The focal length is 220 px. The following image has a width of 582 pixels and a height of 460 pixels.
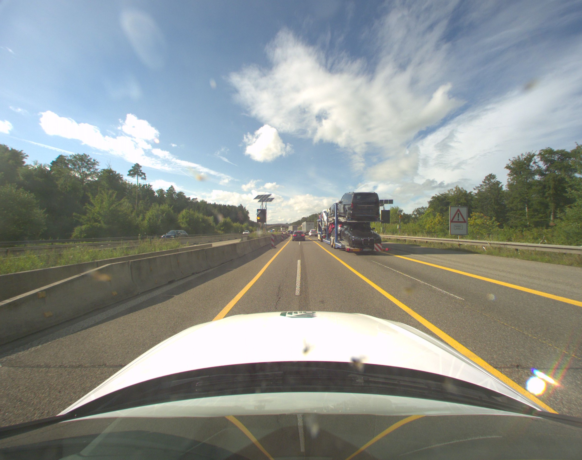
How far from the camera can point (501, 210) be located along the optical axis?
74133mm

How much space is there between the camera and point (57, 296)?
381cm

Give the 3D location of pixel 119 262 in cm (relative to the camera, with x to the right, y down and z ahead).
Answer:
(-414, 79, 513)

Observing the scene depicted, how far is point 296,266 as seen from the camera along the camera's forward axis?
9.09 m

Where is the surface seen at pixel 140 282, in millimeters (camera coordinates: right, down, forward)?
(-3954, 1347, 5569)

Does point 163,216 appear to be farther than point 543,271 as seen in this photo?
Yes

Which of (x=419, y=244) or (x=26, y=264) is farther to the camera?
(x=419, y=244)

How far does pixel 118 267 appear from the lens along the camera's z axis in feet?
16.6

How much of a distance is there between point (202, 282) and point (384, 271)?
19.9ft

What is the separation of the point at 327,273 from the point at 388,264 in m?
3.32

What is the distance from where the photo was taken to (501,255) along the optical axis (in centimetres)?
1149

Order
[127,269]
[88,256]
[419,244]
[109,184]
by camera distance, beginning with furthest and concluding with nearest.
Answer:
[109,184] → [419,244] → [88,256] → [127,269]

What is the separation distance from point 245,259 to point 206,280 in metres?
4.53

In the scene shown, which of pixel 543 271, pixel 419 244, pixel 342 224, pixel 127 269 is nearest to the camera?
pixel 127 269

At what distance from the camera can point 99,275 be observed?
182 inches

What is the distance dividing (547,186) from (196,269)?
270ft

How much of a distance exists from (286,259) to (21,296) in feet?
28.7

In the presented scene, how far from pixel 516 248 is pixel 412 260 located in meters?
6.13

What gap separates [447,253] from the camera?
41.9ft

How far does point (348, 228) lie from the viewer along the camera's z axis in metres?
14.0

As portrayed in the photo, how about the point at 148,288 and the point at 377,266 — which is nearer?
the point at 148,288

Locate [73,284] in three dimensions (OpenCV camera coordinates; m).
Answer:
(-4.16, 1.03, 4.08)

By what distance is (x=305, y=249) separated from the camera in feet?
57.1
